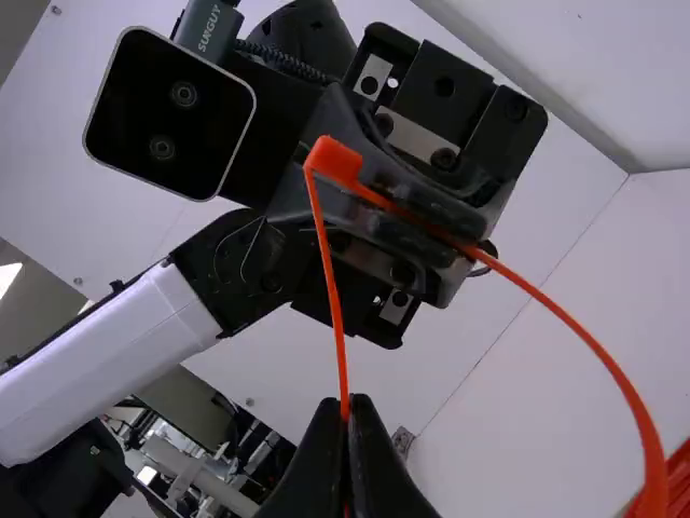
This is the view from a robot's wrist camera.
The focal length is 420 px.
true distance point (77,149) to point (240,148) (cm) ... 75.8
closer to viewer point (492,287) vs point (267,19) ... point (267,19)
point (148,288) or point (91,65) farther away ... point (91,65)
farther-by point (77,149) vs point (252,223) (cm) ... 52.9
